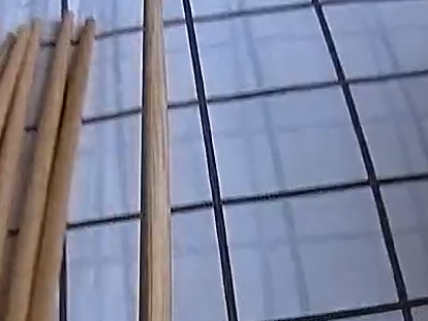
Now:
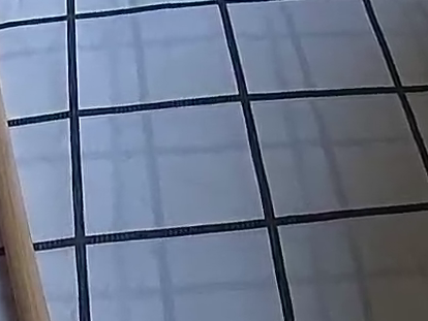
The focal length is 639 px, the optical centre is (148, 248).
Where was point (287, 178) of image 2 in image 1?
[417, 261]
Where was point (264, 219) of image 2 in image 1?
[398, 302]
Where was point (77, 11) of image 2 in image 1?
[207, 95]
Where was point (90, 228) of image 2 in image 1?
[242, 316]
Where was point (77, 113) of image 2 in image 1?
[219, 202]
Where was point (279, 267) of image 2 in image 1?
out of view
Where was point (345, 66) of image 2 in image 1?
out of view
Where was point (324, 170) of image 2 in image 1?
out of view
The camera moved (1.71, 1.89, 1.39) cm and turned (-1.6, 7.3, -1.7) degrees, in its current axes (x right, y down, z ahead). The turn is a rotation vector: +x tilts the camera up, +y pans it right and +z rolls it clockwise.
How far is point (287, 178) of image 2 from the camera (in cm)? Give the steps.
Match in image 1: (417, 261)
Lens distortion: too large to triangulate
Estimated depth ≈ 16.0 cm
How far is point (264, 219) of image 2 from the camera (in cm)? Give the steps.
Match in image 1: (398, 302)
Lens distortion: too large to triangulate
Estimated depth ≈ 15.6 cm
